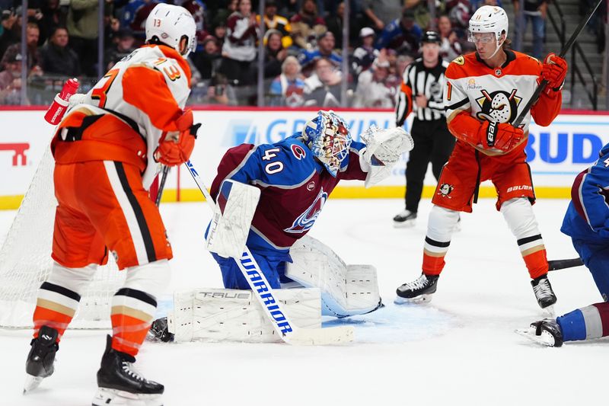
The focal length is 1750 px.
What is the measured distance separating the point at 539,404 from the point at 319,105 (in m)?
10.7

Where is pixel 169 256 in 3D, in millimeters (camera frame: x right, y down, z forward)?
(-392, 154, 5066)

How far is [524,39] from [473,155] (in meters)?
9.40

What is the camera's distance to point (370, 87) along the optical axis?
16312mm

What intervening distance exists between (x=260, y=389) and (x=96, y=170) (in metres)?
0.94

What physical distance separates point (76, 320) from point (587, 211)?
80.1 inches

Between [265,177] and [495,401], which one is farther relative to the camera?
[265,177]

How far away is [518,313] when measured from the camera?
783cm

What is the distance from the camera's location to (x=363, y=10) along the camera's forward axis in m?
16.8

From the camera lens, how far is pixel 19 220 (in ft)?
22.3

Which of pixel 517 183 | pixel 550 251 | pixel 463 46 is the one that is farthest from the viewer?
pixel 463 46

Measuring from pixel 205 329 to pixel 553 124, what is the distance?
926 centimetres

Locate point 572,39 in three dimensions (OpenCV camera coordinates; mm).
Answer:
(1223, -746, 7969)

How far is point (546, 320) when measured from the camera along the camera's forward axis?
650cm

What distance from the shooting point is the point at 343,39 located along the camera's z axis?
16562 mm

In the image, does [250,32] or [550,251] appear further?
[250,32]

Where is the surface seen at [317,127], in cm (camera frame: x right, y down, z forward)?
(5, -28, 657)

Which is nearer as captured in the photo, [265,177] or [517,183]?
[265,177]

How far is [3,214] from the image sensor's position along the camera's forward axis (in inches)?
500

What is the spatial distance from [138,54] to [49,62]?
379 inches

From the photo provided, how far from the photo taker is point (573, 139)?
1541 cm

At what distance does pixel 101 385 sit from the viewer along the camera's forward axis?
491 cm

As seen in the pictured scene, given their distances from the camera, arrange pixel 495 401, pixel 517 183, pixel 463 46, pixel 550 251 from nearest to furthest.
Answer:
pixel 495 401 < pixel 517 183 < pixel 550 251 < pixel 463 46
